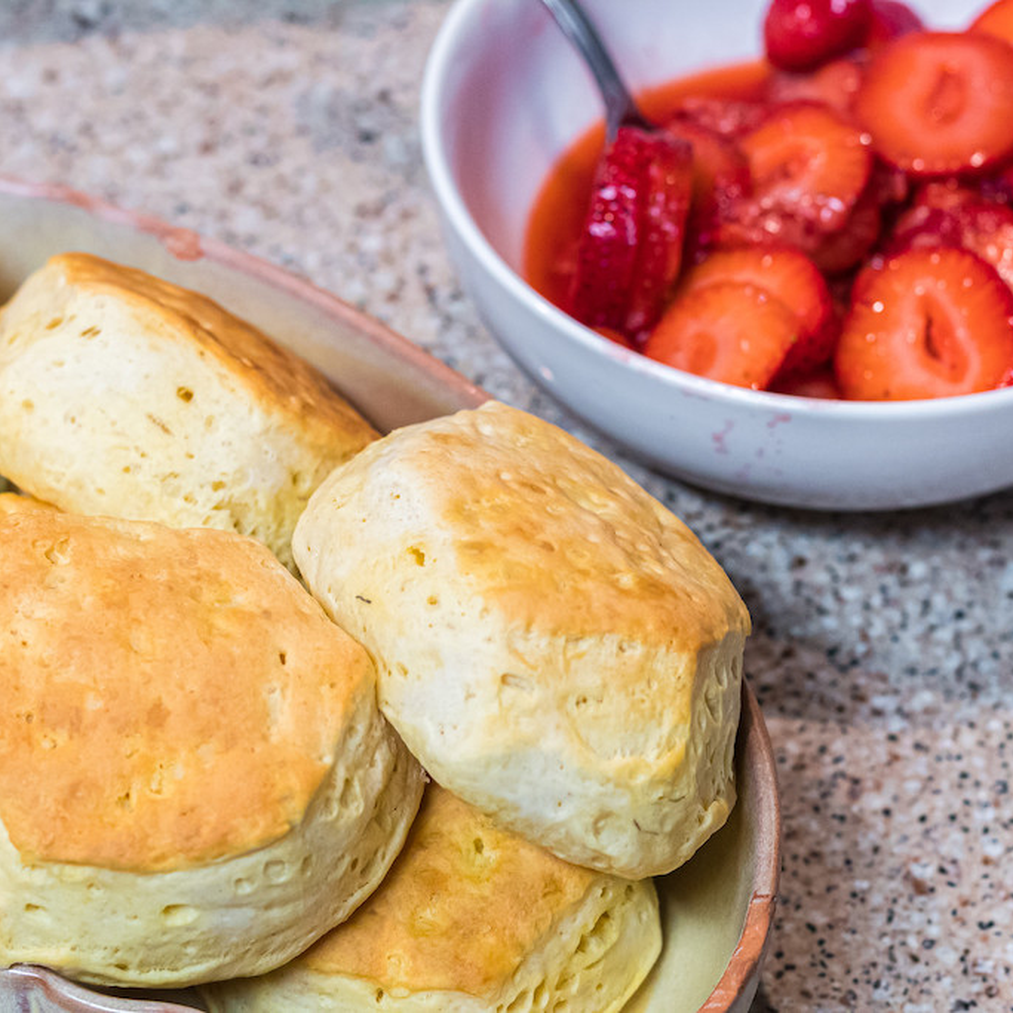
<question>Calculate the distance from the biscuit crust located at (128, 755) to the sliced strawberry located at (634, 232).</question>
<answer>about 14.5 cm</answer>
